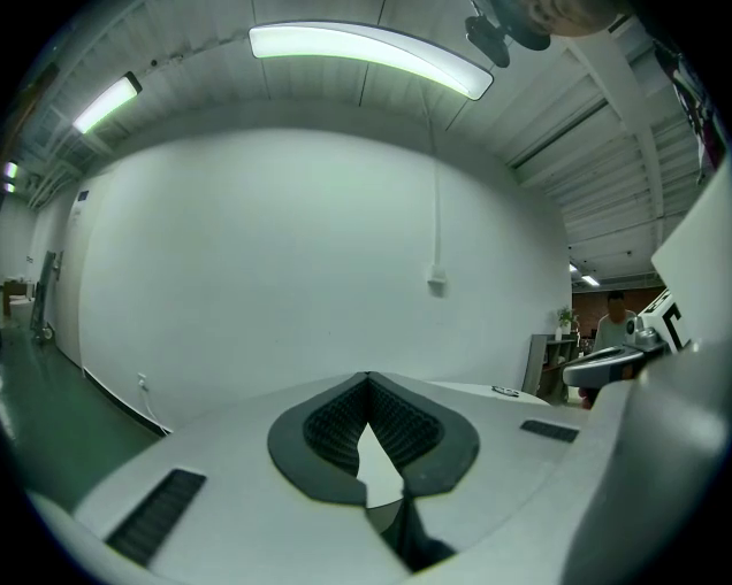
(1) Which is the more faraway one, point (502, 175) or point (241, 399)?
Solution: Point (502, 175).
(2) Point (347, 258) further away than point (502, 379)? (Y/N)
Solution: N.
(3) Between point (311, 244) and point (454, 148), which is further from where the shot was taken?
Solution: Point (454, 148).
